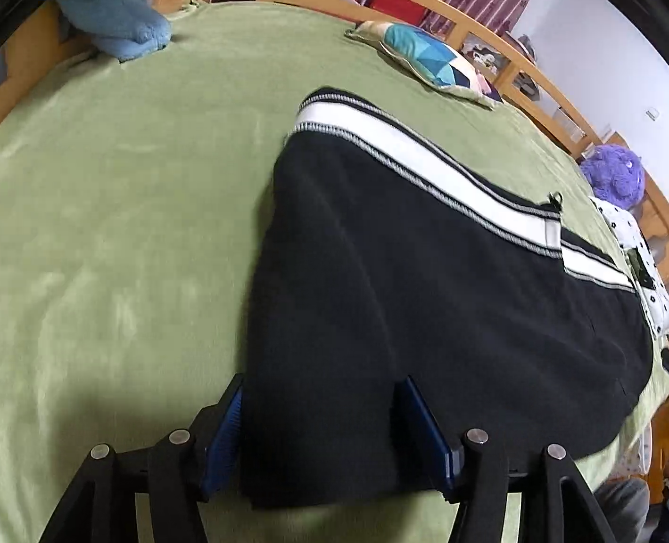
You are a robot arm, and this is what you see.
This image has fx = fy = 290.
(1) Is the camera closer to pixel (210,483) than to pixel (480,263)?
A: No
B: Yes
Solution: B
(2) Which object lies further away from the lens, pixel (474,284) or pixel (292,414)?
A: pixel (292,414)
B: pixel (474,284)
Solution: B
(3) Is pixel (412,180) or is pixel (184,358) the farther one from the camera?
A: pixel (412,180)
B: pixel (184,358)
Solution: A
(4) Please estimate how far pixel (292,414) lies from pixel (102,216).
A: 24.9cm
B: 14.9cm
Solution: B
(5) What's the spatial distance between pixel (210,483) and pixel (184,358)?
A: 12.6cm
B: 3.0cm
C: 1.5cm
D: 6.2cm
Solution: D
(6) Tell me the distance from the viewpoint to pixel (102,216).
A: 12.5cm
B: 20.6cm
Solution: A
